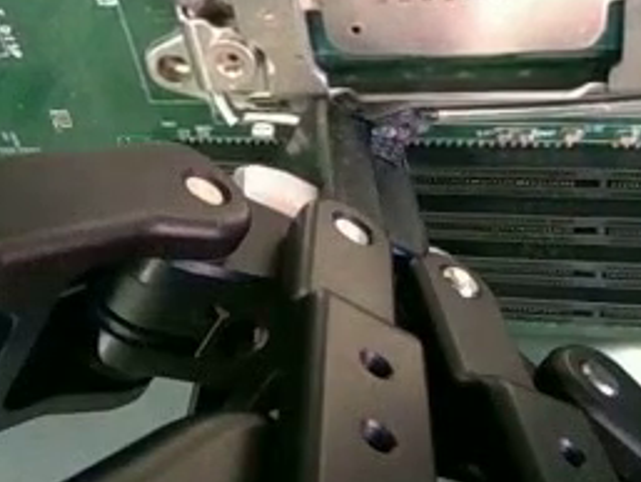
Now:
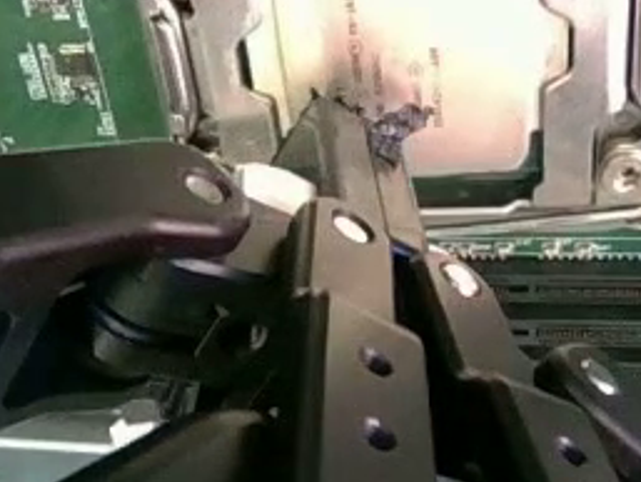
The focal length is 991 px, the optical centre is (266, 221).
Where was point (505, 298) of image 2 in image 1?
[567, 196]
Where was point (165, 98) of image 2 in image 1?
out of view
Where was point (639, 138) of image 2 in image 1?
out of view
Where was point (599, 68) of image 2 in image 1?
out of view
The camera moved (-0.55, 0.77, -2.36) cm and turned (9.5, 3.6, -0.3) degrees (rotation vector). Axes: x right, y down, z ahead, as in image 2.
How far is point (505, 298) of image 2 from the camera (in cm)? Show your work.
In image 1: (567, 196)
Lens distortion: small
Corrected for the turn = (567, 196) rotated by (-9.5, -3.6, 0.3) degrees = (502, 362)
Parallax in y = 362 - 298 = 64 px
Pixels from centre = 362 - 221 = 141 px
Depth = (focal length * move down - pixels from centre * move ahead) / parallax = (991 * 0.77 - 141 * (-2.36)) / 64 = (763.07 - (-332.76)) / 64 = 1095.83 / 64 = 17.1 cm
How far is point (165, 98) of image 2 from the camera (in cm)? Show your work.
In image 1: out of view, so can't triangulate
Depth by eye ~ 16.7 cm
